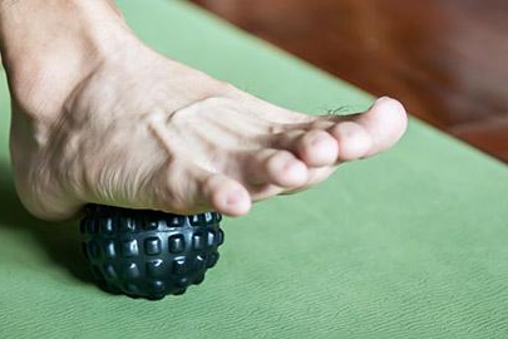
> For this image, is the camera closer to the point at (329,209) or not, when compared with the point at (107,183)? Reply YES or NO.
NO
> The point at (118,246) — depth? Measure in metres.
roughly 1.024 m
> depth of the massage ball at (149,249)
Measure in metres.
roughly 1.018 m
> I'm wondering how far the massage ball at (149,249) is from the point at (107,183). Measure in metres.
roughly 0.047 m
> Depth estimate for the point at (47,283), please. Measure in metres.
roughly 1.083 m
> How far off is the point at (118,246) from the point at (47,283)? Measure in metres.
roughly 0.080 m
